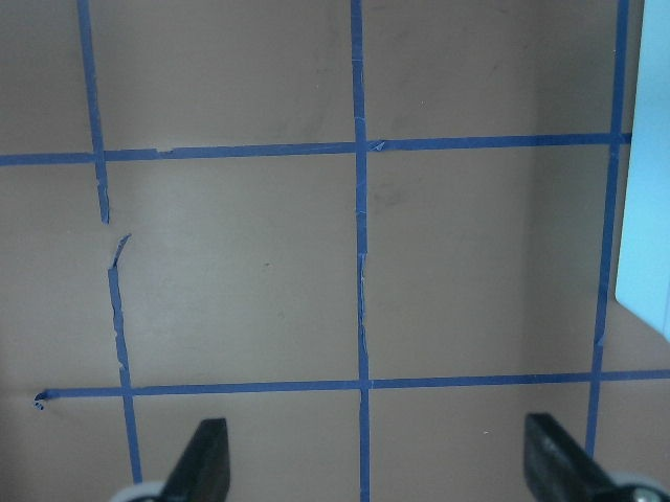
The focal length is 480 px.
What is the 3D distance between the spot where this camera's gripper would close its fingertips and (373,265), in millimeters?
325

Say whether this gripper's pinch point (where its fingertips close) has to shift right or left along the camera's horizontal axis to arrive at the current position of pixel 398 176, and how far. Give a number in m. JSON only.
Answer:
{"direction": "right", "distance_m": 0.044}

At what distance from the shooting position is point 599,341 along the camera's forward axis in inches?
19.67

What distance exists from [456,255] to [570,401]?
20.4 centimetres

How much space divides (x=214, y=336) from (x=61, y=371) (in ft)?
0.545

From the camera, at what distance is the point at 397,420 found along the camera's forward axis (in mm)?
516

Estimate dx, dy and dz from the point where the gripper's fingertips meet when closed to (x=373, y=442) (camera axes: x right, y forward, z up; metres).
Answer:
(0.023, 0.362, -0.151)

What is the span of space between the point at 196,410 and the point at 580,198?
447mm

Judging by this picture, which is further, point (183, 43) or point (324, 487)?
point (324, 487)

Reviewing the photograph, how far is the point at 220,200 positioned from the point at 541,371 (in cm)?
37.3

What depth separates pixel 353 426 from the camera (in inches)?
20.38

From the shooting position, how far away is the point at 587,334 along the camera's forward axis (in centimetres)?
49.8

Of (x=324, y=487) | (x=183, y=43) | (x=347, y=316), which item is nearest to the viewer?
(x=183, y=43)

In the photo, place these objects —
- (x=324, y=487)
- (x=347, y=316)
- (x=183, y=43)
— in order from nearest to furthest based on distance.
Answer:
(x=183, y=43), (x=347, y=316), (x=324, y=487)

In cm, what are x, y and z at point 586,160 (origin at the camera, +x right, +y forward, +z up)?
(23.5, 46.2, 8.3)

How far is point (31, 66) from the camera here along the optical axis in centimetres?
44.1

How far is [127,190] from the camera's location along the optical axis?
46.4 centimetres

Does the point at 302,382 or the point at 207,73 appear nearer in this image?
the point at 207,73

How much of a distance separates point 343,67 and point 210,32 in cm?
12.4

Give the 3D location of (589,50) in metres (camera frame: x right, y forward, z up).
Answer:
(0.228, 0.442, 0.181)

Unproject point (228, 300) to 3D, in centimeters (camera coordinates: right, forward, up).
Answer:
(-11.4, 48.8, -5.4)

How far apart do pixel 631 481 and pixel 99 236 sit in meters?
0.625

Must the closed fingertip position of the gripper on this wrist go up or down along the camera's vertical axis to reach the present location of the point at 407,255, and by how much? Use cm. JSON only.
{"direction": "up", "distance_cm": 5.2}

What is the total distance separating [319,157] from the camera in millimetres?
460

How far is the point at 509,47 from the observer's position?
44.1 centimetres

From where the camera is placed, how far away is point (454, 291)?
0.488 metres

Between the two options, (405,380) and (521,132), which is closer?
(521,132)
